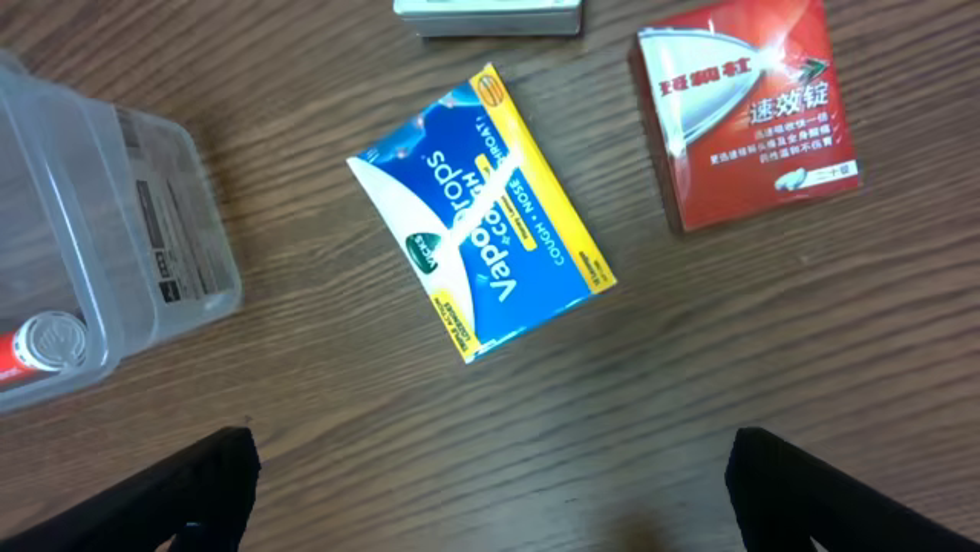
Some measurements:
left shift needed to align gripper with the container at (117,259)? True or false? Answer: True
Along the direction of approach, how far does the container at (117,259) lie ahead of the tips (centimetres)? Answer: 10.7 centimetres
